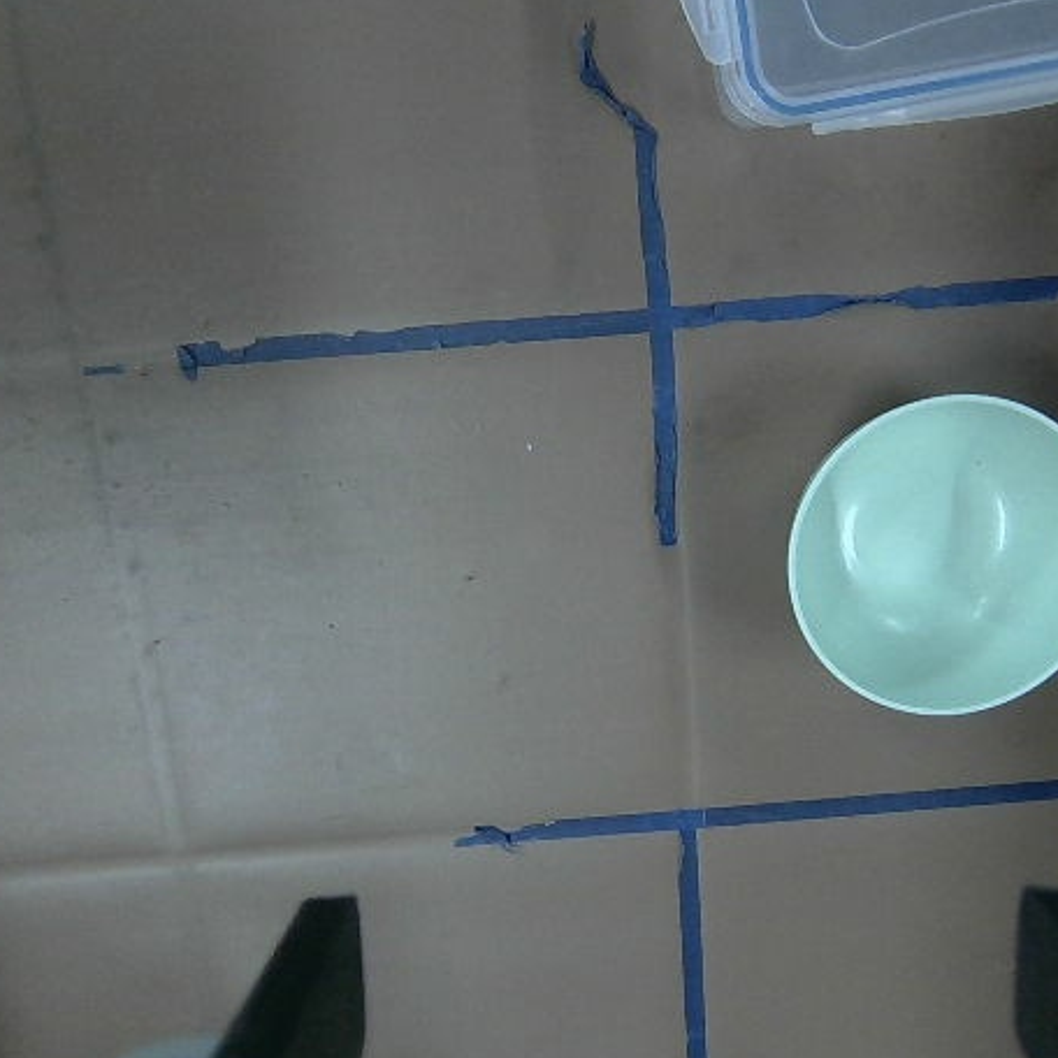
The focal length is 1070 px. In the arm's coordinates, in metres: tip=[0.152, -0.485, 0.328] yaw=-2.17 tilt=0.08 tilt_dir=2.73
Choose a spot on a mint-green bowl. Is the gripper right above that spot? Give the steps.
Mint-green bowl: at (952, 539)
Spot straight below the gripper: (621, 530)
Offset right in the image: about 0.151 m
Offset up in the image: about -0.007 m
Image right, in the arm's axes = (cos(yaw), sin(yaw)) = (cos(-2.17), sin(-2.17)) = (-0.564, -0.826)
Image up, in the arm's axes = (-sin(yaw), cos(yaw)) = (0.826, -0.564)
Move = offset right * image right + offset up * image up = 0.151 * (-0.564, -0.826) + (-0.007) * (0.826, -0.564) = (-0.091, -0.121) m
Target = tip + move = (0.152, -0.485) + (-0.091, -0.121) = (0.061, -0.606) m
Length of the move = sqrt((-0.091)^2 + (-0.121)^2) = 0.151 m
Lined up (within 0.02 m)? 0.151 >= 0.02, so no
